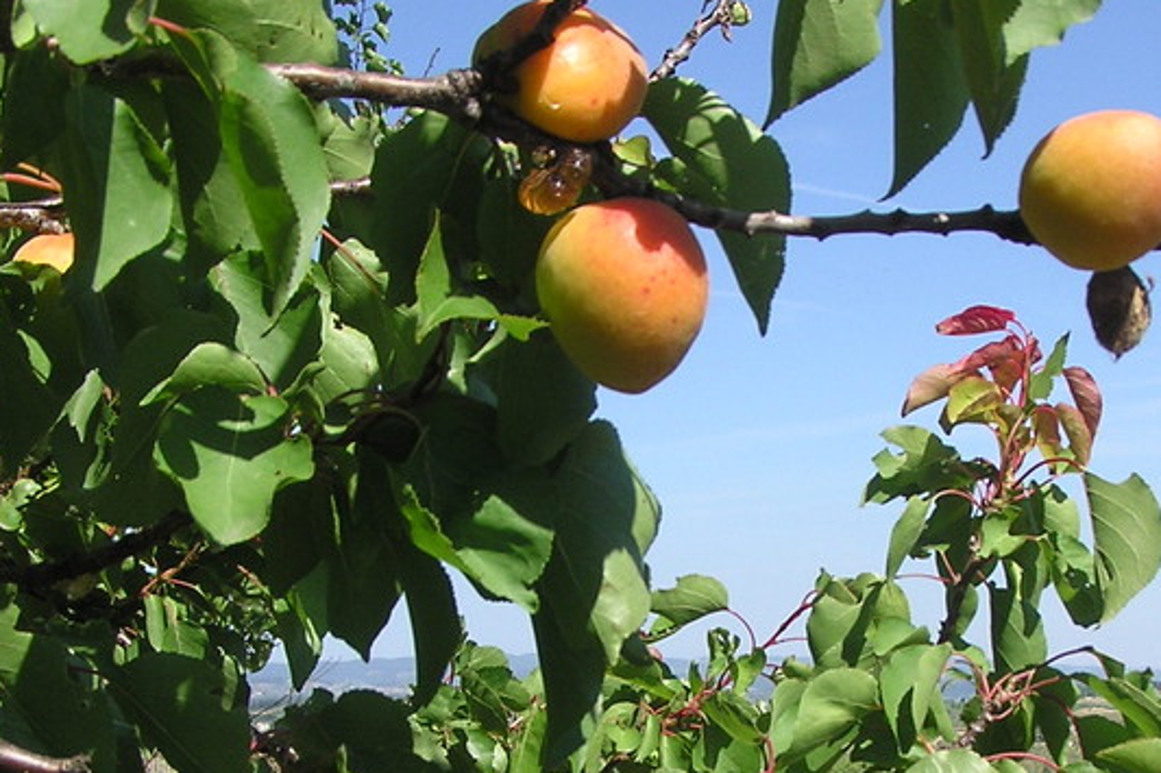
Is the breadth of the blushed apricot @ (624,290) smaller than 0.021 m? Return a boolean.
False
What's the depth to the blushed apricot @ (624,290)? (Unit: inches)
22.1
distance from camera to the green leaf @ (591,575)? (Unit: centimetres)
61.3
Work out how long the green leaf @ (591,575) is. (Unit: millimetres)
89
